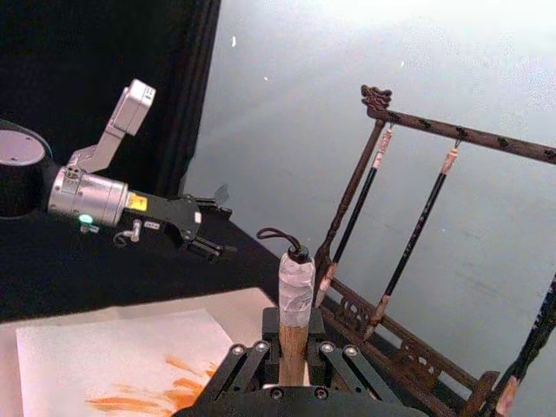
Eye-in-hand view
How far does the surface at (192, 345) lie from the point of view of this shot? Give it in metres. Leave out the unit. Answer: 0.418
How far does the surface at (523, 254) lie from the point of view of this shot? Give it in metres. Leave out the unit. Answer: 0.455
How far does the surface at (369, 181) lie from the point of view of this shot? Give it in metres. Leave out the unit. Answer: 0.441
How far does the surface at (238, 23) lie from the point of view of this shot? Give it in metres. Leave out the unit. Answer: 0.942
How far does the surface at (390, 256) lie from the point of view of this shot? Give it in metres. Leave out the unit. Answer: 0.593
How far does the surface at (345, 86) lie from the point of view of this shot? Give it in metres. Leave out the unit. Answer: 0.677
